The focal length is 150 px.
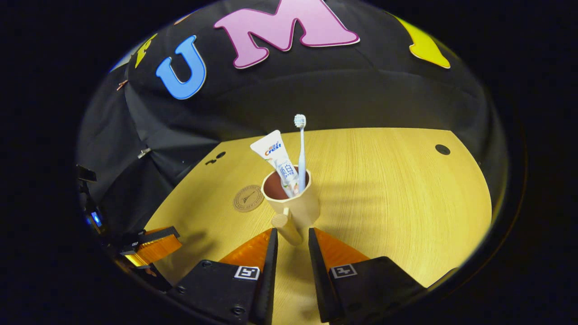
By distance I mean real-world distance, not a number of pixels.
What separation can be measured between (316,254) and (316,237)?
29mm

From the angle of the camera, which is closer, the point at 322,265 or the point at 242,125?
the point at 322,265

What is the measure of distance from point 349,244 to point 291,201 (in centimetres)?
12.4

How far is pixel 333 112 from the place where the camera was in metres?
0.403

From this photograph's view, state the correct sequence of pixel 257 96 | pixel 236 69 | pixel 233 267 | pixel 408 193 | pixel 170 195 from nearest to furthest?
pixel 233 267 → pixel 408 193 → pixel 236 69 → pixel 257 96 → pixel 170 195

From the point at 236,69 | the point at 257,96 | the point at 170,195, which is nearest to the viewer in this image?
the point at 236,69

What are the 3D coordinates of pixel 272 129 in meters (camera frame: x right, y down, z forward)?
(-0.068, -0.162, 0.547)

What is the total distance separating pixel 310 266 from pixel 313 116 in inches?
17.69

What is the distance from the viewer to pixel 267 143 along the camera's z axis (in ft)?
0.661

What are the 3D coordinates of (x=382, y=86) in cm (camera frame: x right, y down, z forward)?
(24.6, -24.0, 26.7)

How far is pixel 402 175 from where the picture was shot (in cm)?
23.5

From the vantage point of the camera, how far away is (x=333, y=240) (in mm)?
109

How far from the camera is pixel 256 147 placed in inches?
7.91

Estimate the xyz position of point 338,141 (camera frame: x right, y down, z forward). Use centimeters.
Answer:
(14.4, -8.4, 40.5)

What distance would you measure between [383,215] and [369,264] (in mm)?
172

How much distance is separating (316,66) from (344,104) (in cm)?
15.0

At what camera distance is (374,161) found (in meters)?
0.294

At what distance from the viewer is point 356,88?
0.305m

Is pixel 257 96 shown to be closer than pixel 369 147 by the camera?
No

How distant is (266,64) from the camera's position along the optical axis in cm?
30.3

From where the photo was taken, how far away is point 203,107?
19.01 inches

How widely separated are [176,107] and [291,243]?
771 millimetres

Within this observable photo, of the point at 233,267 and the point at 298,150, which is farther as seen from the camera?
the point at 298,150
